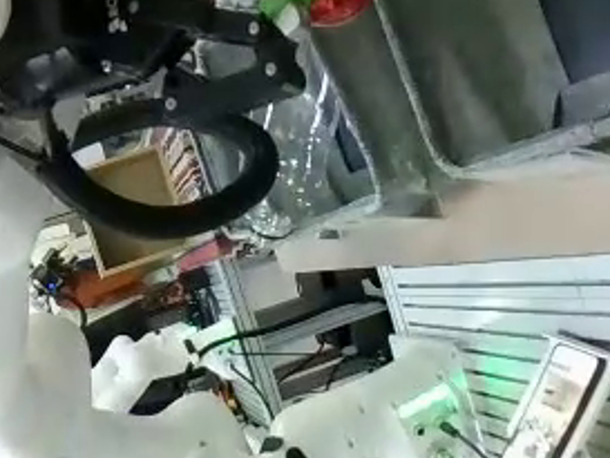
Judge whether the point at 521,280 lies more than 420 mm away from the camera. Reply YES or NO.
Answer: YES.
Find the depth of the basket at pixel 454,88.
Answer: 466 mm.
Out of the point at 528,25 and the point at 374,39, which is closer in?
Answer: The point at 528,25.
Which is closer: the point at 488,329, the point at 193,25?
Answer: The point at 193,25.
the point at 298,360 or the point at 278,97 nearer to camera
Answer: The point at 278,97.
